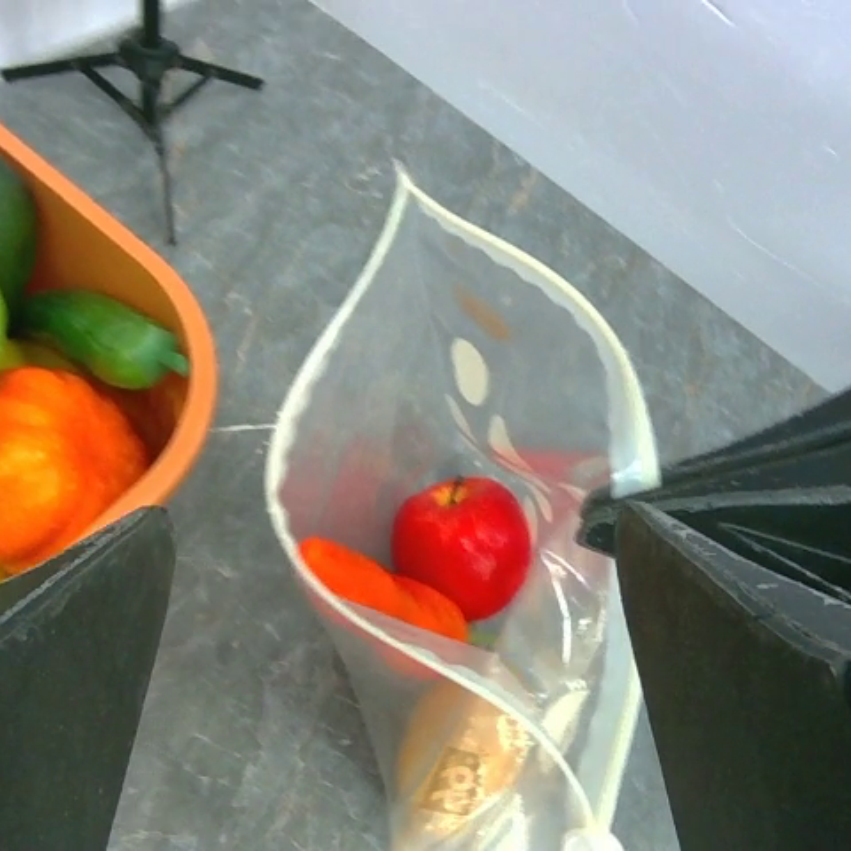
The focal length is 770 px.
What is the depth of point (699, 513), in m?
0.194
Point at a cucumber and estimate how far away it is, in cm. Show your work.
Location: (84, 323)
Opposite edges: (86, 371), (123, 304)
Apparent size = sqrt((123 - 86)^2 + (371 - 304)^2) = 77 px
Real size ≈ 3.0 cm
Depth = focal length * real size / apparent size = 770 * 3.0 / 77 = 30.0 cm
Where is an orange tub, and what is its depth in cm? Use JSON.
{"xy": [94, 256], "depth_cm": 31.0}
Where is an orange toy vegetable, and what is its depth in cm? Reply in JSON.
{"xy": [38, 452], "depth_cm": 26.7}
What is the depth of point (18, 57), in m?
0.563
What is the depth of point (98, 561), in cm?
11.3
